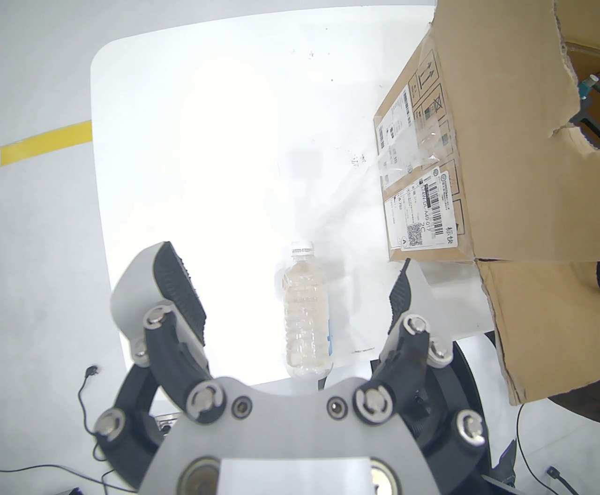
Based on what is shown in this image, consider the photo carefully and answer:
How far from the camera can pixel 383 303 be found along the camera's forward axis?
35.2 centimetres

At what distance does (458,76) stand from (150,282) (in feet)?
0.846

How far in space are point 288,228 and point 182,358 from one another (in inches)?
11.27

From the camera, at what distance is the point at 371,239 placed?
354 millimetres

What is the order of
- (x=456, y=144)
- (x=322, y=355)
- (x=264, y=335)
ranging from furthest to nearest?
(x=264, y=335) → (x=322, y=355) → (x=456, y=144)

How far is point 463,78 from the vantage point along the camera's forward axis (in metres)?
0.163

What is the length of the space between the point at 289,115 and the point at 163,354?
37.8cm

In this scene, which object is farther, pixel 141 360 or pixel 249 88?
pixel 249 88

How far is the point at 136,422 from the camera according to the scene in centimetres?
6.6

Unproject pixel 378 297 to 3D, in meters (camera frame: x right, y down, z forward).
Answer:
(0.140, 0.074, 0.352)

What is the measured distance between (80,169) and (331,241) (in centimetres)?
41.5

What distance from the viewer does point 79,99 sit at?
0.338 meters

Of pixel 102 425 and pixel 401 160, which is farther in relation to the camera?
pixel 401 160

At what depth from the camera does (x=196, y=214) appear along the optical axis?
1.117ft

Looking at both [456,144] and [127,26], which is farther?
[127,26]

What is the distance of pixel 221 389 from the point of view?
0.197ft

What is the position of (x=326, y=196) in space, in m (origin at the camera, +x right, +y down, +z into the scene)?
(0.056, -0.086, 0.351)

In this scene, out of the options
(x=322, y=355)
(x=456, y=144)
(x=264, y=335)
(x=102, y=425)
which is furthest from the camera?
(x=264, y=335)

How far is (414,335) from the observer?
3.19 inches

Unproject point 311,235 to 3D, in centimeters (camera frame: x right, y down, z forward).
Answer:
(3.2, -2.4, 34.9)

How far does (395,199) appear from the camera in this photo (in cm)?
30.6

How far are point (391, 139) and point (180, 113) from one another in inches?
12.73

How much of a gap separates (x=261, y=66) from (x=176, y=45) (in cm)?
14.7
